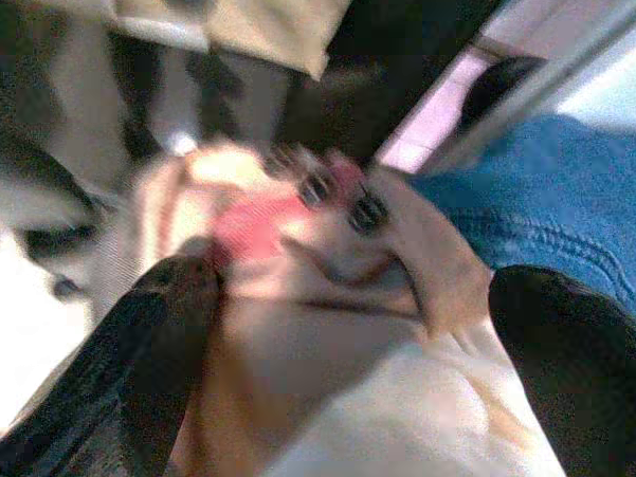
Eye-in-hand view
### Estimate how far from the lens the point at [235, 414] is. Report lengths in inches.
3.7 inches

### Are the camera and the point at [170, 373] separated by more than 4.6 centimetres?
Yep

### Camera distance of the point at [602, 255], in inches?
6.8 inches

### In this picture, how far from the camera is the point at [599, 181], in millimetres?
189 millimetres

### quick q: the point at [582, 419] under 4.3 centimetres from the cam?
Nope

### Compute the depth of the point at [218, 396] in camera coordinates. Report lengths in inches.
3.9 inches

